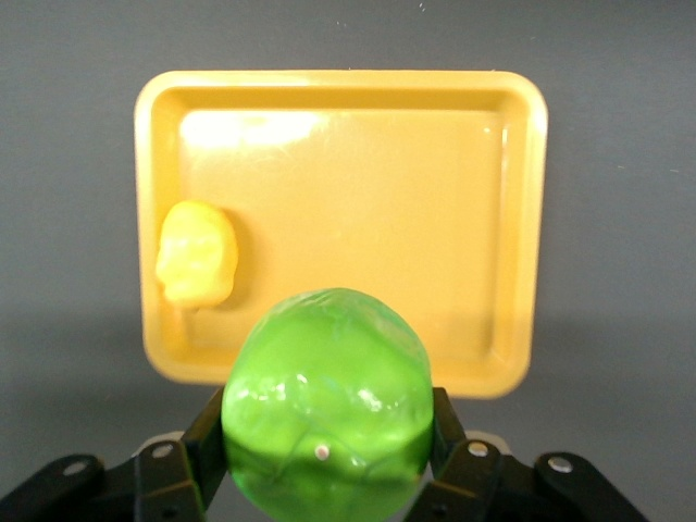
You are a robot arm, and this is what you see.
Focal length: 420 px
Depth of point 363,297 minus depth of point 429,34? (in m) -0.194 m
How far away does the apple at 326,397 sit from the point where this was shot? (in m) 0.123 m
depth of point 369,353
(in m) 0.131 m
